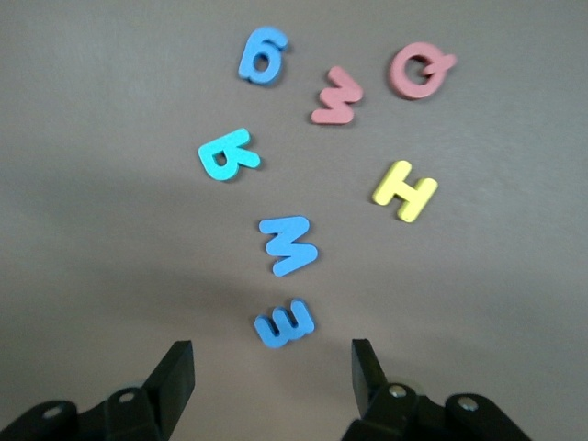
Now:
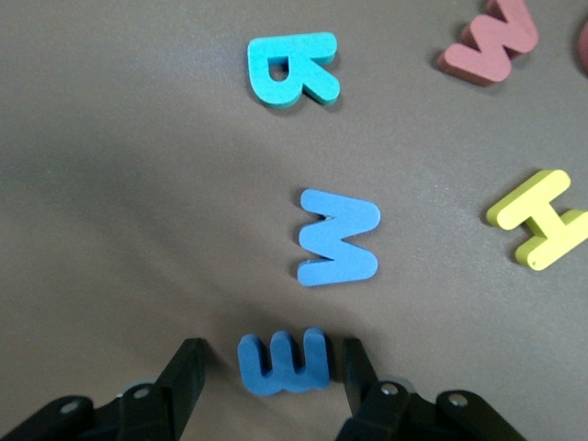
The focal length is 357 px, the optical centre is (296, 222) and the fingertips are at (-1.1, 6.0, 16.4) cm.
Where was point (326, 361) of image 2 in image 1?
[308, 315]
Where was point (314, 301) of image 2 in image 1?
[289, 283]
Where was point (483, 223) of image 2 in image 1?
[372, 203]
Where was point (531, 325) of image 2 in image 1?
[422, 253]
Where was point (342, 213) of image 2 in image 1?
[286, 228]
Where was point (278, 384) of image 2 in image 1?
[285, 337]
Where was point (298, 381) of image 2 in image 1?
[296, 332]
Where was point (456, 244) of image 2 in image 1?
[360, 221]
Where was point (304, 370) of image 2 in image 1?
[297, 325]
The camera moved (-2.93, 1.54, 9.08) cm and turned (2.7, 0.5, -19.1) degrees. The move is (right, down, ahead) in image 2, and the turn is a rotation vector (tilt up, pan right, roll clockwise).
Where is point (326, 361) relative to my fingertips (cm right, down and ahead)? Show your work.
In image 1: (308, 315)
Lens distortion: small
Corrected for the turn = (308, 315) rotated by (-2.7, -0.5, 19.1) degrees = (271, 331)
Parallax in x = 271 - 326 = -55 px
Pixels from centre = 271 - 296 = -25 px
Depth = (focal length * move right - pixels from centre * move ahead) / parallax = (357 * (-2.93) - (-25) * 9.08) / (-55) = (-1046.01 - (-227)) / (-55) = -819.01 / (-55) = 14.9 cm
Right of the camera = (x - centre x) * depth / focal length = (326 - 296) * 14.9 / 357 = 1.3 cm
Down from the camera = (y - centre y) * depth / focal length = (361 - 222) * 14.9 / 357 = 5.8 cm
From the fingertips = (right, down, depth) - fingertips = (1.3, 5.8, 14.9) - (-1.1, 6.0, 16.4) = (2.4, -0.2, -1.5) cm
Between the fingers? maybe
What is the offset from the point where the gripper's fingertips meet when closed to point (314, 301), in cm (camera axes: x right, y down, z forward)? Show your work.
In image 1: (289, 283)
Lens distortion: small
Corrected for the turn = (289, 283) rotated by (-2.7, -0.5, 19.1) degrees = (263, 294)
Parallax in x = 263 - 314 = -51 px
Pixels from centre = 263 - 296 = -33 px
Depth = (focal length * move right - pixels from centre * move ahead) / parallax = (357 * (-2.93) - (-33) * 9.08) / (-51) = (-1046.01 - (-299.64)) / (-51) = -746.37 / (-51) = 14.6 cm
Right of the camera = (x - centre x) * depth / focal length = (314 - 296) * 14.6 / 357 = 0.7 cm
Down from the camera = (y - centre y) * depth / focal length = (301 - 222) * 14.6 / 357 = 3.2 cm
From the fingertips = (right, down, depth) - fingertips = (0.7, 3.2, 14.6) - (-1.1, 6.0, 16.4) = (1.8, -2.8, -1.8) cm
Between the fingers? no
